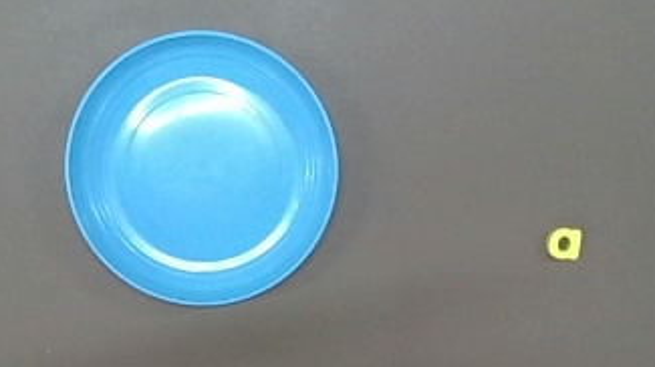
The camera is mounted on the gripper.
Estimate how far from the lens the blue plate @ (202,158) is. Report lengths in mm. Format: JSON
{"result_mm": 585}
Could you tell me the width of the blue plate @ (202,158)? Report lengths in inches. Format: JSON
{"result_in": 7.7}
